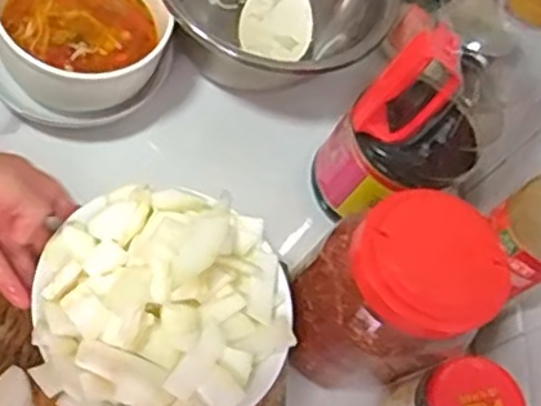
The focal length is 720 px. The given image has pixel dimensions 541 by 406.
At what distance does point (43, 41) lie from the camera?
1.951 ft

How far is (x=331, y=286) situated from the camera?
525mm

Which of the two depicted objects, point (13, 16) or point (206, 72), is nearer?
point (13, 16)

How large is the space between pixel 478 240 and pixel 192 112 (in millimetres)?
313

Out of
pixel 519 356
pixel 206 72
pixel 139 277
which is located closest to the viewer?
pixel 139 277

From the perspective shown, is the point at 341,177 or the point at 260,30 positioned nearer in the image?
the point at 341,177

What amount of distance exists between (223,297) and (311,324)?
0.091 metres

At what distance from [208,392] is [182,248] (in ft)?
0.305

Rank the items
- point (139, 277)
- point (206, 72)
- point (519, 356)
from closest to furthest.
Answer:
1. point (139, 277)
2. point (519, 356)
3. point (206, 72)

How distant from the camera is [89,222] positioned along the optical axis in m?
0.478

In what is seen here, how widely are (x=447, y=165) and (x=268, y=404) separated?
209 mm

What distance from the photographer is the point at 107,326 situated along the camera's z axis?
1.443 ft

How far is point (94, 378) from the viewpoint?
1.403 ft

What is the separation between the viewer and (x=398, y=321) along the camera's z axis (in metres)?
0.472

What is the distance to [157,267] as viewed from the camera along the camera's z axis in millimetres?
451

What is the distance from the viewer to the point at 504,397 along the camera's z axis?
517mm

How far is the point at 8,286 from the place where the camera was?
455 mm

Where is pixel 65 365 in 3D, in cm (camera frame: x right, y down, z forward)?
(-12.5, 9.9, 42.3)

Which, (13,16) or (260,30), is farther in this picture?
(260,30)

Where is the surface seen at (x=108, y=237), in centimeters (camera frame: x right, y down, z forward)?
(-10.7, 2.3, 46.7)

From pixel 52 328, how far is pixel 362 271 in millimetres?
199

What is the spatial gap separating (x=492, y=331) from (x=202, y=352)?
0.847 ft

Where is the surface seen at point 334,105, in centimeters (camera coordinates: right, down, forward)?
(5.3, -8.9, 70.8)
